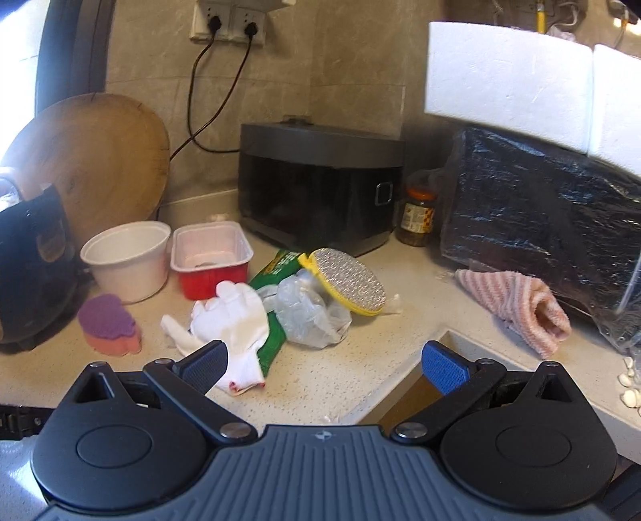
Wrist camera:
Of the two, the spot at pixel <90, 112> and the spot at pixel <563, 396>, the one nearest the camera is the spot at pixel <563, 396>.
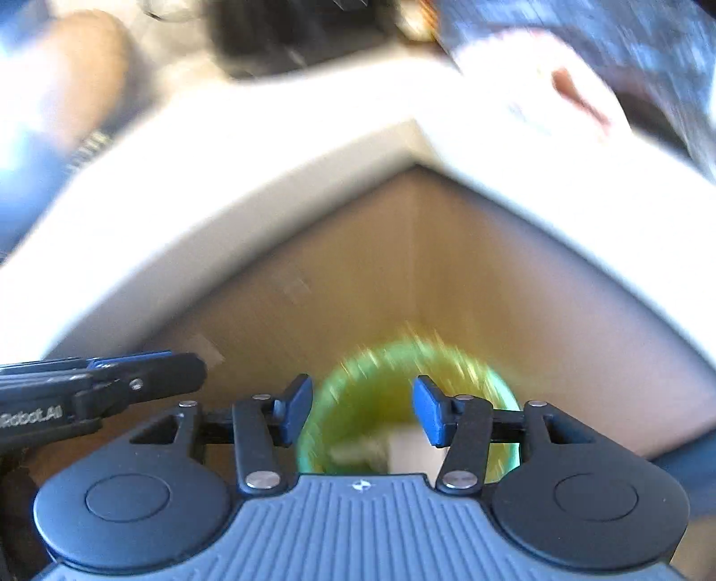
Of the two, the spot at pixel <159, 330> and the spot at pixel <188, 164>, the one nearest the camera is the spot at pixel <159, 330>.
